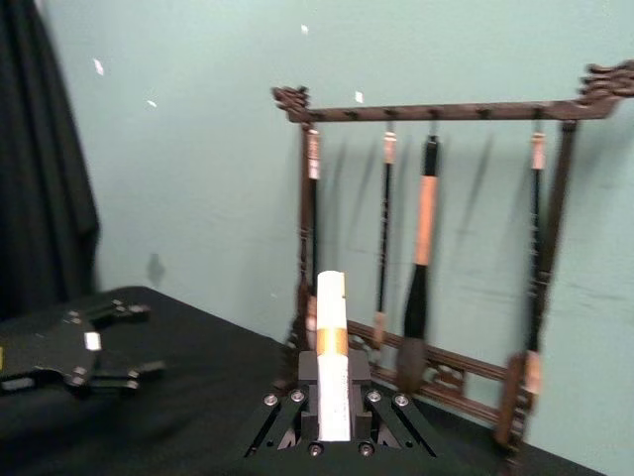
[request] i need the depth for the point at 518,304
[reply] Close to 0.384 metres.
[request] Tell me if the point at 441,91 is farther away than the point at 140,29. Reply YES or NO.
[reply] NO.
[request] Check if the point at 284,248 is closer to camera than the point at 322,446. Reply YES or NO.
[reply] NO.
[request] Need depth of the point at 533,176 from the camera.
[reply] Somewhere near 0.303 metres.
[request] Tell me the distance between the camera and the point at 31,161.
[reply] It's 0.794 metres away.
